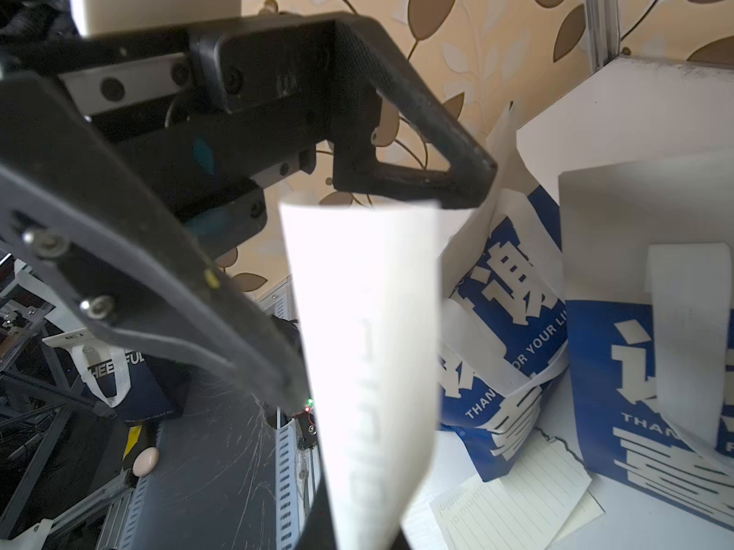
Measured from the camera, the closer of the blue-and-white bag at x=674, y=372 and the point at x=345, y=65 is the point at x=345, y=65.
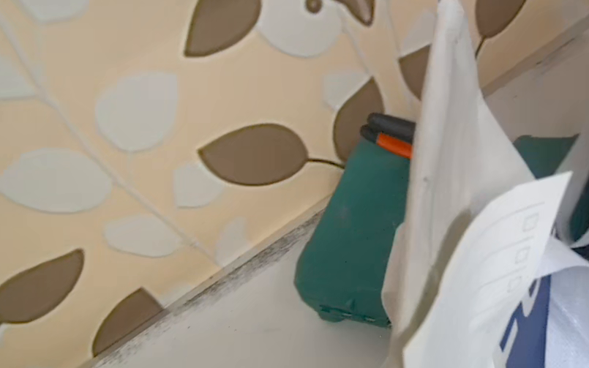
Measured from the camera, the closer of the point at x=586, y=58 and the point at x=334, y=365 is the point at x=334, y=365.
